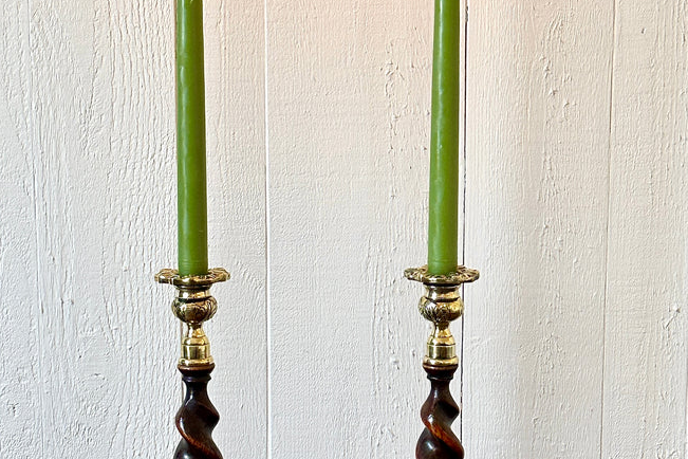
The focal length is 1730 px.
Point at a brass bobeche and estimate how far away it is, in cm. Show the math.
Location: (441, 311)
Edges: (440, 367), (442, 273)
Apparent span = √((442 - 440)² + (367 - 273)²) = 94 px
True span ≈ 6.6 cm
Distance from the camera = focal length · true span / apparent span = 1730 · 6.6 / 94 = 121.5 cm
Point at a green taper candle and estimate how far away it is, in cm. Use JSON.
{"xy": [445, 76], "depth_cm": 120.3}
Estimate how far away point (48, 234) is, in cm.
138.8
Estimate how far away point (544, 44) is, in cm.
137.8
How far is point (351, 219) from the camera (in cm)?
139.1
